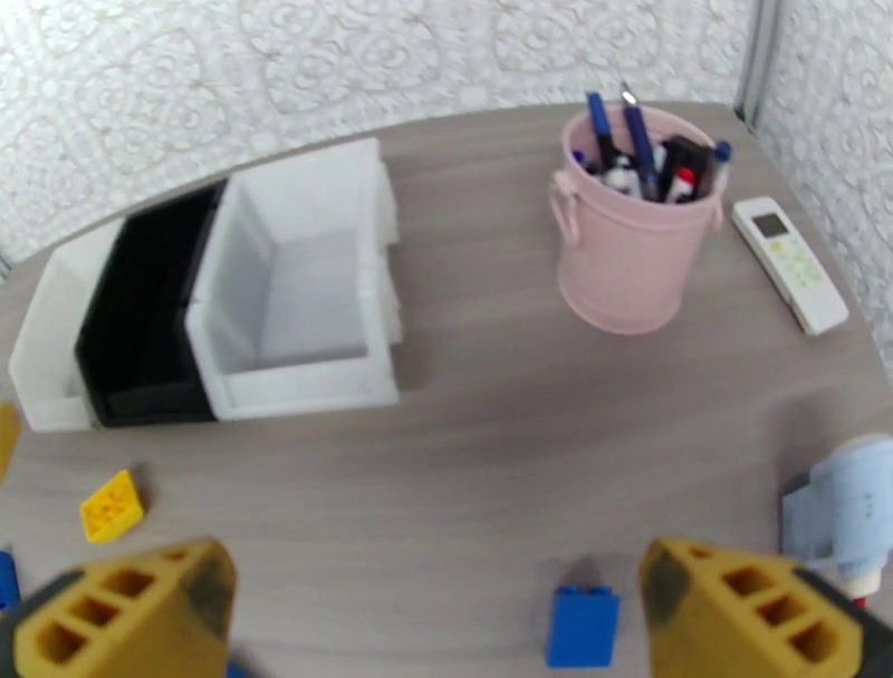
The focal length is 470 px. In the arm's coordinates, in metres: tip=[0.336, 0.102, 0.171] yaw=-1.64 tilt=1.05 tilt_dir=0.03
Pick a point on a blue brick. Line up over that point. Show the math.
Blue brick: pixel (584, 612)
Spot straight below the gripper: (500, 591)
Gap right in the image ≈ 0.041 m
Gap up in the image ≈ -0.016 m
Image right, in the arm's axes = (cos(yaw), sin(yaw)) = (cos(-1.64), sin(-1.64)) = (-0.069, -0.998)
Image up, in the arm's axes = (-sin(yaw), cos(yaw)) = (0.998, -0.069)
Move = gap right · image right + gap up · image up = 0.041 · (-0.069, -0.998) + (-0.016) · (0.998, -0.069) = (-0.019, -0.040) m
Goal = tip + move = (0.336, 0.102) + (-0.019, -0.040) = (0.317, 0.062) m
Length of the move = √((-0.019)² + (-0.040)²) = 0.044 m
Lined up to begin with (within 0.02 m)? 0.044 ≥ 0.02, so no
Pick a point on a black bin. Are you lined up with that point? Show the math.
Black bin: pixel (132, 349)
Spot straight below the gripper: (500, 591)
Gap right in the image ≈ -0.280 m
Gap up in the image ≈ 0.161 m
Image right, in the arm's axes = (cos(yaw), sin(yaw)) = (cos(-1.64), sin(-1.64)) = (-0.069, -0.998)
Image up, in the arm's axes = (-sin(yaw), cos(yaw)) = (0.998, -0.069)
Move = gap right · image right + gap up · image up = -0.280 · (-0.069, -0.998) + 0.161 · (0.998, -0.069) = (0.180, 0.268) m
Goal = tip + move = (0.336, 0.102) + (0.180, 0.268) = (0.516, 0.370) m
Length of the move = √(0.180² + 0.268²) = 0.323 m
Lined up (within 0.02 m)? 0.323 ≥ 0.02, so no
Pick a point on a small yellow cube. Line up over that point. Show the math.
Small yellow cube: pixel (113, 510)
Spot straight below the gripper: (500, 591)
Gap right in the image ≈ -0.268 m
Gap up in the image ≈ 0.029 m
Image right, in the arm's axes = (cos(yaw), sin(yaw)) = (cos(-1.64), sin(-1.64)) = (-0.069, -0.998)
Image up, in the arm's axes = (-sin(yaw), cos(yaw)) = (0.998, -0.069)
Move = gap right · image right + gap up · image up = -0.268 · (-0.069, -0.998) + 0.029 · (0.998, -0.069) = (0.047, 0.265) m
Goal = tip + move = (0.336, 0.102) + (0.047, 0.265) = (0.383, 0.367) m
Length of the move = √(0.047² + 0.265²) = 0.269 m
Lined up to begin with (within 0.02 m)? 0.269 ≥ 0.02, so no
